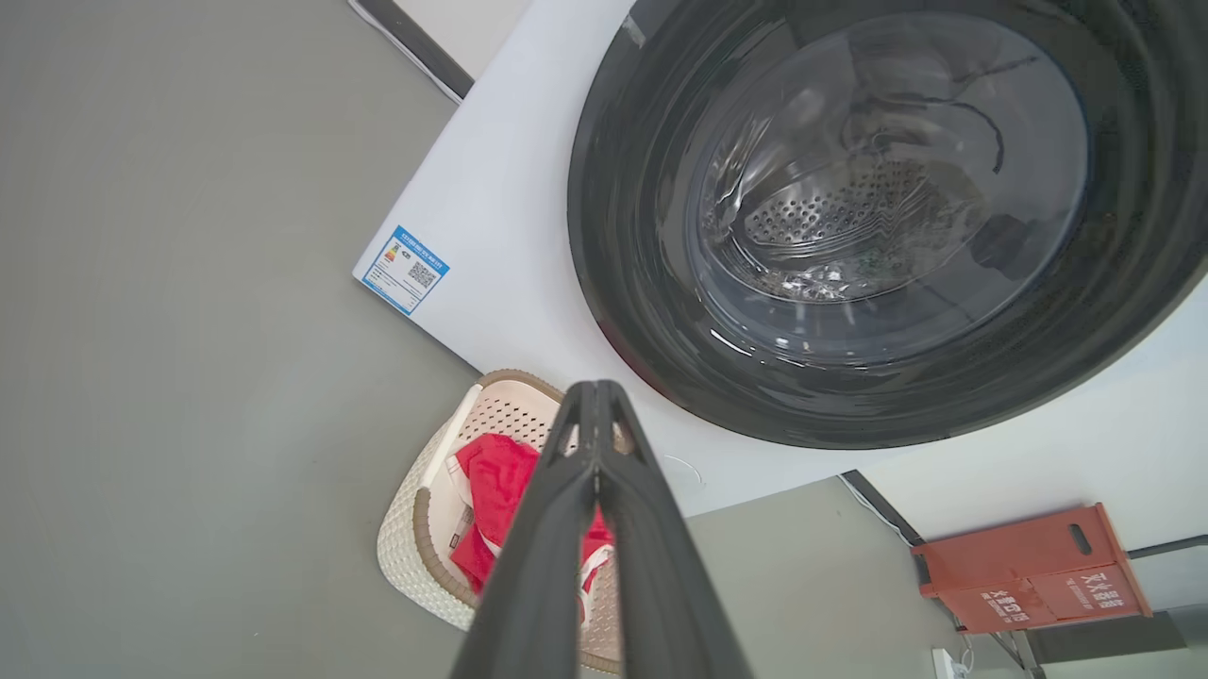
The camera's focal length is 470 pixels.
In this shot, the vertical image direction of the blue-bordered label with respect to the laundry basket at (510, 404) is up.
With the camera unmoved, the horizontal direction the blue-bordered label must move in to be centred is right.
